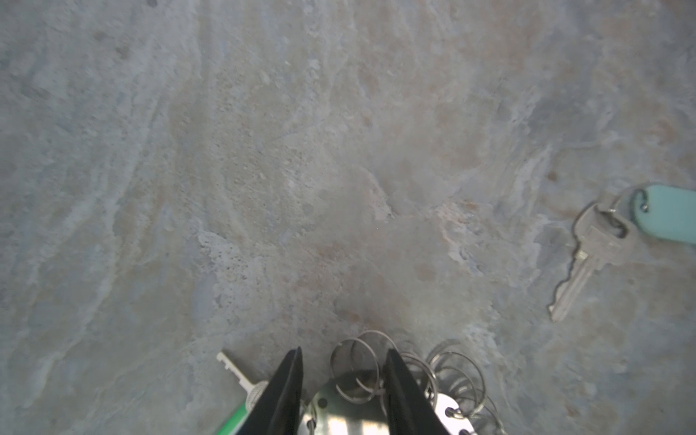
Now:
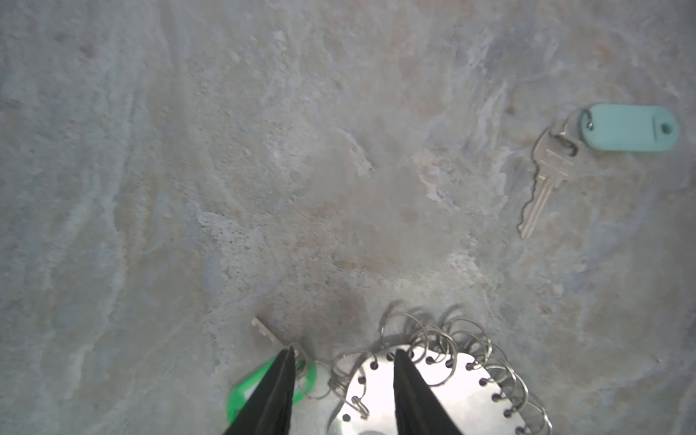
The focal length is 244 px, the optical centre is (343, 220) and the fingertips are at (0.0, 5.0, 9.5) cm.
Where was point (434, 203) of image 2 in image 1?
[455, 264]
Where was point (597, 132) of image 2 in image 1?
[652, 216]
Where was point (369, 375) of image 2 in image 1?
out of view
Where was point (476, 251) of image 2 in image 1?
[497, 326]
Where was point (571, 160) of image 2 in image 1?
[618, 241]
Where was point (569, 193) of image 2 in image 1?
[613, 279]
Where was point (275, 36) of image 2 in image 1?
[310, 64]
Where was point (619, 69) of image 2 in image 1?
[682, 150]
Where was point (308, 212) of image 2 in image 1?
[315, 250]
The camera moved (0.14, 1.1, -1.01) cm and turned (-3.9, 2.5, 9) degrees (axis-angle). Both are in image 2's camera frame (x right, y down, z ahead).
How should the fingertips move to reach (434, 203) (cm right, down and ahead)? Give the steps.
Match in image 1: (455, 264)
Lens distortion: small, but non-square pixels can throw off triangulation
Depth ≈ 12.2 cm
Right of the camera = (x - centre x) · depth / focal length = (434 - 343) · 12.2 / 244 = 4.5 cm
Down from the camera = (y - centre y) · depth / focal length = (203 - 220) · 12.2 / 244 = -0.8 cm
From the fingertips = (right, down, depth) - fingertips = (4.5, -0.8, 12.2) - (0.0, 5.0, 9.5) = (4.5, -5.8, 2.7) cm
Would closing now pinch that exact spot? no
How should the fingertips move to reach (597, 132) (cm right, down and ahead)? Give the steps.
Match in image 1: (652, 216)
Lens distortion: small
Without the rotation = (652, 216) rotated by (3.9, -2.5, -9) degrees = (623, 154)
Parallax in x = 623 - 597 = 26 px
Pixels from centre = 623 - 343 = 280 px
Depth = (focal length · move right - pixels from centre · move ahead) / parallax = (244 · 0.14 - 280 · (-1.01)) / 26 = (34.16 - (-282.8)) / 26 = 316.96 / 26 = 12.2 cm
Right of the camera ≈ 12.8 cm
Down from the camera ≈ -4.2 cm
From the fingertips = (right, down, depth) - fingertips = (12.8, -4.2, 12.2) - (0.0, 5.0, 9.5) = (12.8, -9.2, 2.7) cm
Would closing now pinch that exact spot? no
